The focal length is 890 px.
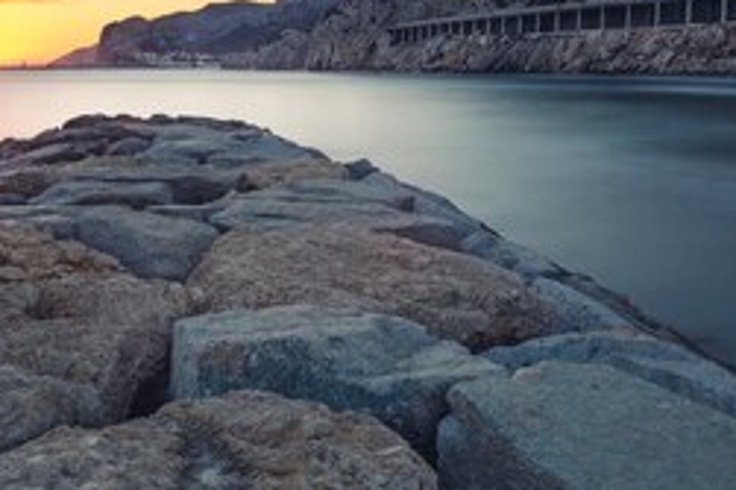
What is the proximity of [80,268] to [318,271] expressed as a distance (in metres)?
1.25

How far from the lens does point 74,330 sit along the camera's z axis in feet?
11.5

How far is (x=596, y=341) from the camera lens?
4.07 m

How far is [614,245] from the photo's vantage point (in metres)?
12.8

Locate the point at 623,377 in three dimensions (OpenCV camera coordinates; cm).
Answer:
(83, 43, 333)

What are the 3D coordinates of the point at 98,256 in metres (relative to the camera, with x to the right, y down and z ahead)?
(-1.50, 0.07, 4.77)

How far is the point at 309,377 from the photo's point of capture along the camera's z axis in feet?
10.6

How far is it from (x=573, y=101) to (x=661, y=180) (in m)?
26.4

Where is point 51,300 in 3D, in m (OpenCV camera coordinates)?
(-1.42, 0.26, 3.85)

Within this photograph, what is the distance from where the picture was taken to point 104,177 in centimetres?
837

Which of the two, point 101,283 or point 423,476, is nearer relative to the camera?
point 423,476

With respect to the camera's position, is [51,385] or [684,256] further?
[684,256]

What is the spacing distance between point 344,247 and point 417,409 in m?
1.94

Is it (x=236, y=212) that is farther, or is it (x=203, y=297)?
(x=236, y=212)

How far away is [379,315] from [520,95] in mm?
47614

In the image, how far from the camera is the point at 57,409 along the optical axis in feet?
9.46

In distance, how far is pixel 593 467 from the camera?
103 inches

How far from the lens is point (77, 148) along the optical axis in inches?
490

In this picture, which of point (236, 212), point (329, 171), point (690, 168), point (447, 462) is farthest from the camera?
point (690, 168)

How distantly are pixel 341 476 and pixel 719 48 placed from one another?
64.7 metres

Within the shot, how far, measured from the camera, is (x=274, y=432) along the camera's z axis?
2.72 meters

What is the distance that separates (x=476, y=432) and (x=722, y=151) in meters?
22.4

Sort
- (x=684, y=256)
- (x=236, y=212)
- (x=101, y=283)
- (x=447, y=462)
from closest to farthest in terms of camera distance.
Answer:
(x=447, y=462) → (x=101, y=283) → (x=236, y=212) → (x=684, y=256)
